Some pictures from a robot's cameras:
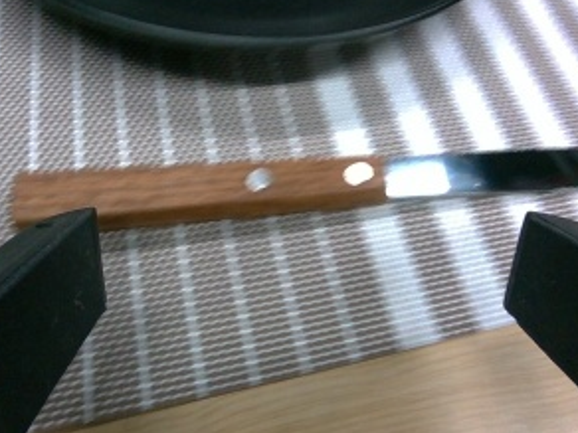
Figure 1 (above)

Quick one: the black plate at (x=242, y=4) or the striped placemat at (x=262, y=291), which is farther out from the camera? The black plate.
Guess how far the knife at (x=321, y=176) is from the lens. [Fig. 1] 11.6 centimetres.
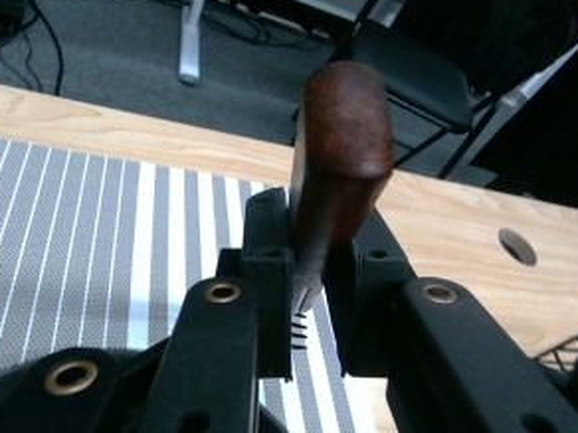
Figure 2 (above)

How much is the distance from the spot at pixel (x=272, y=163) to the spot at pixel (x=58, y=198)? 18.2 centimetres.
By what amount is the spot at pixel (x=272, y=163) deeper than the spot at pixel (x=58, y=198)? 11.5 centimetres.
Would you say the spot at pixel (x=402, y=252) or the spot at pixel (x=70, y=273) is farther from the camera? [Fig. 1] The spot at pixel (x=402, y=252).
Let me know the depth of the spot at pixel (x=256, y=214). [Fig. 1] 11.5 centimetres.
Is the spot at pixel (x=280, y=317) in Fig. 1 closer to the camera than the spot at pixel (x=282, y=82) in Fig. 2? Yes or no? Yes.
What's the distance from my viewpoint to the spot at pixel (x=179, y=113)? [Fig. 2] 133.4 centimetres.
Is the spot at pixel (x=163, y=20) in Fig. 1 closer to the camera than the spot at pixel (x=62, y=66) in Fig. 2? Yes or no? Yes.
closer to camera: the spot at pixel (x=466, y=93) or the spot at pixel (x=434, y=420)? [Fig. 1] The spot at pixel (x=434, y=420).
